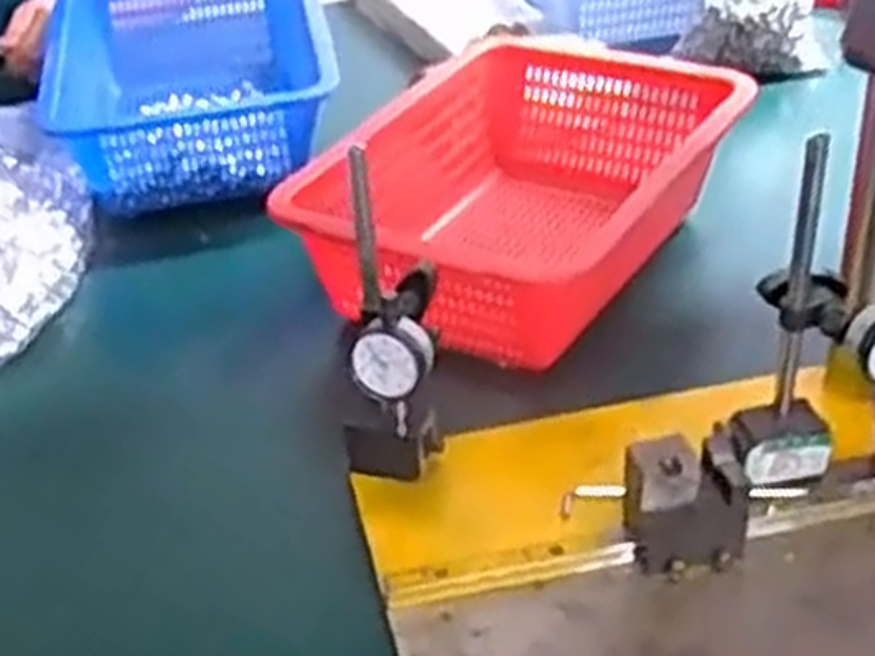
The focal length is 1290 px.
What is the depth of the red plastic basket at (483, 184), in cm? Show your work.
Opposite edges: (348, 319), (684, 64)
Real span ≈ 29.7 cm
Span in the image = √((684 − 348)² + (319 − 64)²) = 422 px
Depth = focal length × real span ÷ span in the image = 1290 × 29.7 ÷ 422 = 90.8 cm
